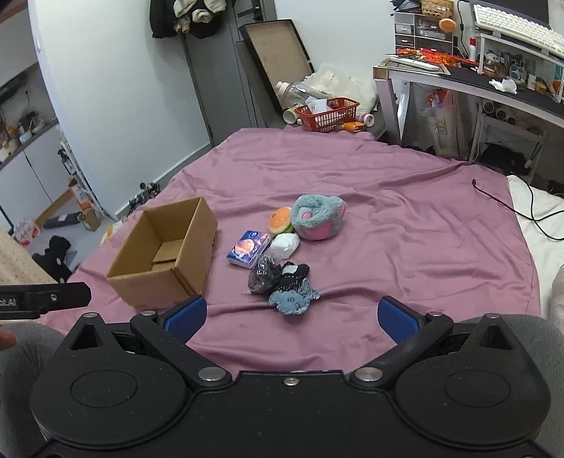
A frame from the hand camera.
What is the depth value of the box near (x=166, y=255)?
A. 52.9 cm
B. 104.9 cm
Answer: A
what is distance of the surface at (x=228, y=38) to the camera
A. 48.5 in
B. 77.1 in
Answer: A
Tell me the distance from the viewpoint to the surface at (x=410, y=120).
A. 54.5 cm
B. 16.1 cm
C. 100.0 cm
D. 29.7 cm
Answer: C
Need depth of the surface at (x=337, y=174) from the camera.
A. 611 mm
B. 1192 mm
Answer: A
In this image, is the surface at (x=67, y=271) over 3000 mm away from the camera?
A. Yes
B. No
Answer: B
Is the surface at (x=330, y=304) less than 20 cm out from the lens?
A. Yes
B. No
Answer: B
